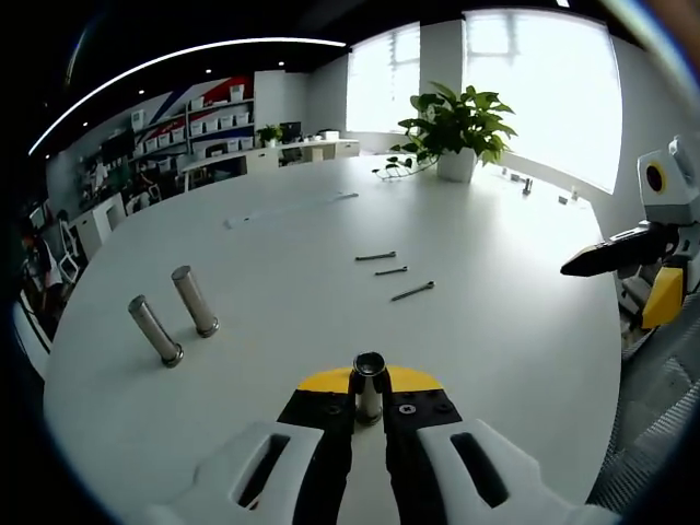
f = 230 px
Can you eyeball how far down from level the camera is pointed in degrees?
33
